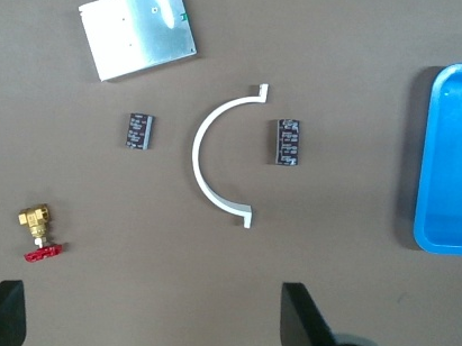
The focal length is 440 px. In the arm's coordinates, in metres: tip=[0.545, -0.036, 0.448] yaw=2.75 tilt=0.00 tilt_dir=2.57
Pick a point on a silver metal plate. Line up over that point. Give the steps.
Silver metal plate: at (137, 29)
Where the gripper would land: (171, 157)
Offset right in the picture ≈ -0.039 m
Offset up in the picture ≈ 0.171 m
Picture right, in the arm's axes = (cos(yaw), sin(yaw)) = (cos(2.75), sin(2.75)) = (-0.924, 0.382)
Picture up, in the arm's axes = (-sin(yaw), cos(yaw)) = (-0.382, -0.924)
Move = offset right × picture right + offset up × picture up = -0.039 × (-0.924, 0.382) + 0.171 × (-0.382, -0.924) = (-0.029, -0.173) m
Target = tip + move = (0.545, -0.036) + (-0.029, -0.173) = (0.516, -0.209) m
Length of the move = √((-0.029)² + (-0.173)²) = 0.175 m
Already lined up (within 0.02 m)? 0.175 ≥ 0.02, so no
